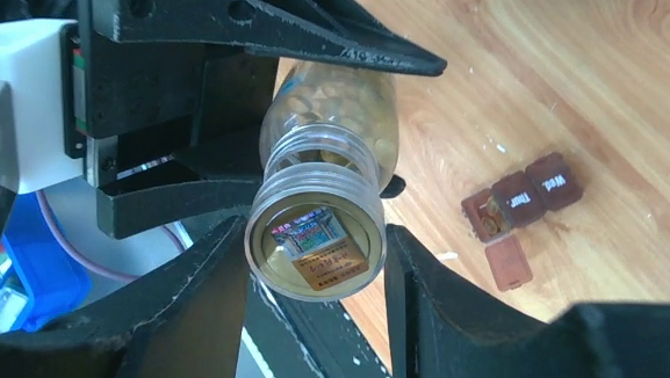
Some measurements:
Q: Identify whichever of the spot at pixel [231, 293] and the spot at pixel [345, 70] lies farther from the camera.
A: the spot at pixel [345, 70]
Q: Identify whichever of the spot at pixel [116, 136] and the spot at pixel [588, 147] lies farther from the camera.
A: the spot at pixel [588, 147]
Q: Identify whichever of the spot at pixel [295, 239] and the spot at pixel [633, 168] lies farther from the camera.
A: the spot at pixel [633, 168]
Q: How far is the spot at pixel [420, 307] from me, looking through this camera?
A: approx. 83 mm
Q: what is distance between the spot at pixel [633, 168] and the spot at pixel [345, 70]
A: approx. 279 mm
